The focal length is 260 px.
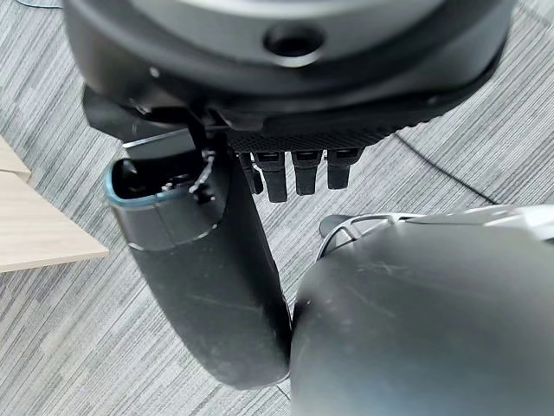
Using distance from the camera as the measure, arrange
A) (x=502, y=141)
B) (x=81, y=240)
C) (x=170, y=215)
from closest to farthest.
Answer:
(x=170, y=215) → (x=502, y=141) → (x=81, y=240)

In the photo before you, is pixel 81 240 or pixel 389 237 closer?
pixel 389 237

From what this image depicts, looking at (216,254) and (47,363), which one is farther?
(47,363)

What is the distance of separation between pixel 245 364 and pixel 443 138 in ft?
1.982

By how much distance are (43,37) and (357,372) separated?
1.210 meters

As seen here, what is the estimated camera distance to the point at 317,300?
99 mm

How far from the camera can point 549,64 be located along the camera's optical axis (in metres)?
0.493

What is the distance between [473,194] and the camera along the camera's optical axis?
0.529 m

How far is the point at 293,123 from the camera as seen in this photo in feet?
0.205

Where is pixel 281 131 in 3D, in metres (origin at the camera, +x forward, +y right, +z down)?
(0.068, 0.001, -0.022)

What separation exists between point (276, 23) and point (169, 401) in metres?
0.916

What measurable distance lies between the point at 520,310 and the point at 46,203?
3.175 feet

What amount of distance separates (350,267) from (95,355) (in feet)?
3.174

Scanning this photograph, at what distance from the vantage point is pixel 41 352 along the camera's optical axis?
84.0 cm

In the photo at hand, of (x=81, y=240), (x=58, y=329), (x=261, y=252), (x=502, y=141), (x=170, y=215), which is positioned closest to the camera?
(x=170, y=215)

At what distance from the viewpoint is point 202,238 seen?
0.239 ft

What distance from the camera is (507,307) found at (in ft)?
0.228

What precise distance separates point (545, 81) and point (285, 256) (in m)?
0.630

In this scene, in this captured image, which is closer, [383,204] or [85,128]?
[383,204]

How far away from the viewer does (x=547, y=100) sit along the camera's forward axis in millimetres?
496

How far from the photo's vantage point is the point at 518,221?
0.098 metres

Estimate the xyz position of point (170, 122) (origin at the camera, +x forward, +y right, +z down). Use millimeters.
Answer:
(64, -26, -23)

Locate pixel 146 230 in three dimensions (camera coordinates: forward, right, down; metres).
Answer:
(0.070, -0.035, 0.004)
